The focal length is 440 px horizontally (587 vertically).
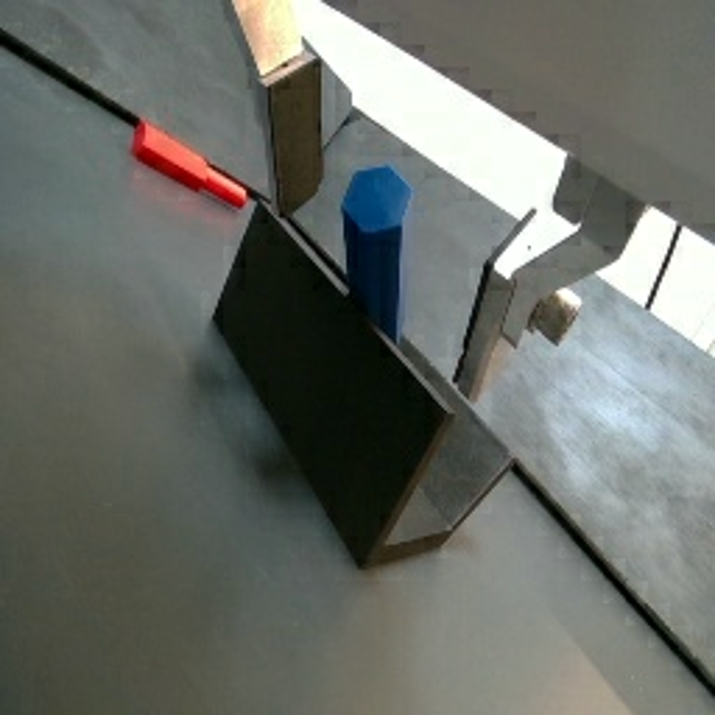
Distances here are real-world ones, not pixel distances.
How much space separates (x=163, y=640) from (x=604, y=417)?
1.191 ft

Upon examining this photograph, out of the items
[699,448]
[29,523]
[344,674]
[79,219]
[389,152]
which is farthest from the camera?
[389,152]

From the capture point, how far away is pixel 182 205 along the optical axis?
320mm

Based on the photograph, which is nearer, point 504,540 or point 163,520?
point 163,520

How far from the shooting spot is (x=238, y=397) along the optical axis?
0.173 m

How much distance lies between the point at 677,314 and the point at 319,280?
48.9 centimetres

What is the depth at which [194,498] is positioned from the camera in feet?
0.395

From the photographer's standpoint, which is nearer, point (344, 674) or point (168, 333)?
point (344, 674)

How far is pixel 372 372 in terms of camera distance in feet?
0.485

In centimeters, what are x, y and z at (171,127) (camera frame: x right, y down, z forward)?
(-17.4, -17.2, 42.7)

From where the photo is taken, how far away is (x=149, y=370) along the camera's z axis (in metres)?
0.150

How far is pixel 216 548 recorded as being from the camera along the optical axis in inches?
4.42

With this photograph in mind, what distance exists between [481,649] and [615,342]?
0.325 m

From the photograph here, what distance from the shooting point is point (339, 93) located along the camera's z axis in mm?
645

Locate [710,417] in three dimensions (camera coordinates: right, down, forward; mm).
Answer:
(289, 34, 345)

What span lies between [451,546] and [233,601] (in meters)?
0.114

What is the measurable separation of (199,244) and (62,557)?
0.212 m

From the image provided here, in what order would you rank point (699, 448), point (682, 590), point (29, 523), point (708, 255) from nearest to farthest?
point (29, 523), point (682, 590), point (699, 448), point (708, 255)

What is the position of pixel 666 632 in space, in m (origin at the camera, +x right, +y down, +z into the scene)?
(0.201, 0.129, 0.275)

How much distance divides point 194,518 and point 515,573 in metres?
0.161

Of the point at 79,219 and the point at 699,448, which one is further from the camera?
the point at 699,448

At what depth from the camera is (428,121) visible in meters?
0.704

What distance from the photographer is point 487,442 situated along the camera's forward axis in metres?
0.201
